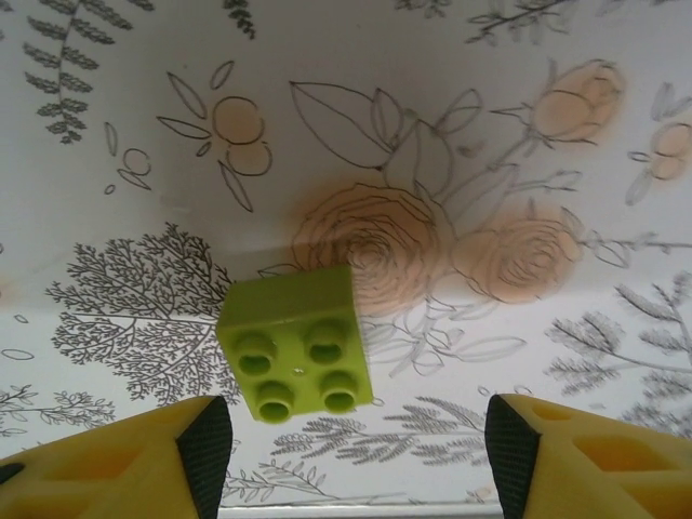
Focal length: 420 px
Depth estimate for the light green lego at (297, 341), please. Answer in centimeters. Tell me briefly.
The light green lego at (297, 341) is at a depth of 9.5 cm.
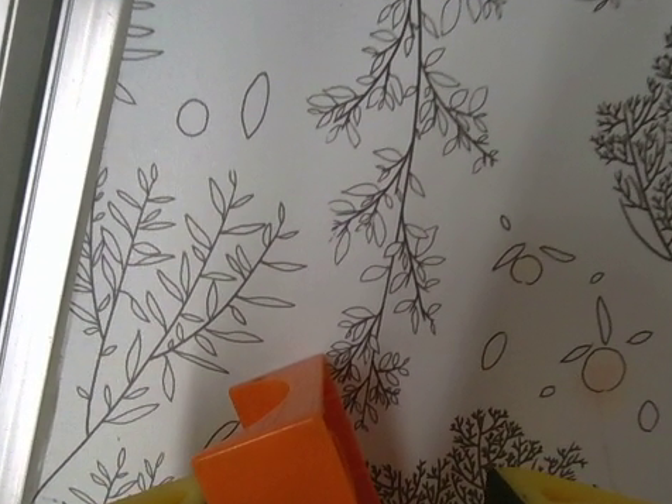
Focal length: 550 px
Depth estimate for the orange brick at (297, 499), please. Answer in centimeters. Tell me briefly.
The orange brick at (297, 499) is at a depth of 7.3 cm.
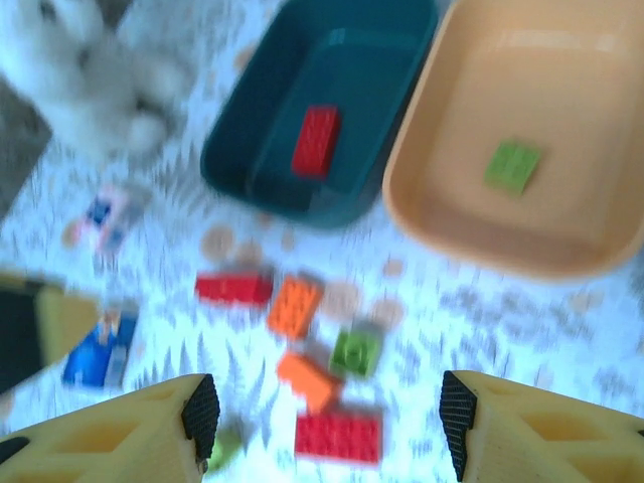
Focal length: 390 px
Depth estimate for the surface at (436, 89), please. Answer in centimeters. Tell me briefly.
The surface at (436, 89) is at a depth of 31.9 cm.
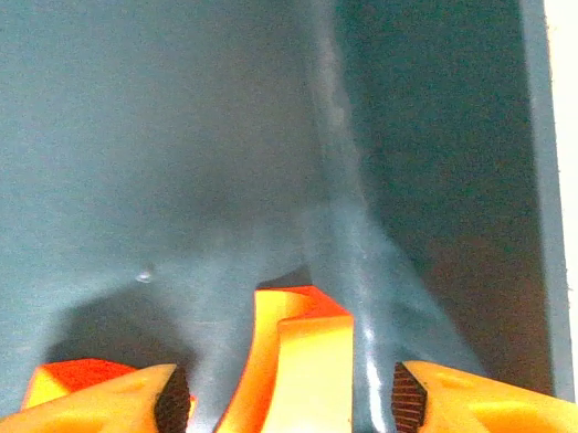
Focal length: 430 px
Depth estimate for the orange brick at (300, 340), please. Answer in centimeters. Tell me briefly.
The orange brick at (300, 340) is at a depth of 10.4 cm.
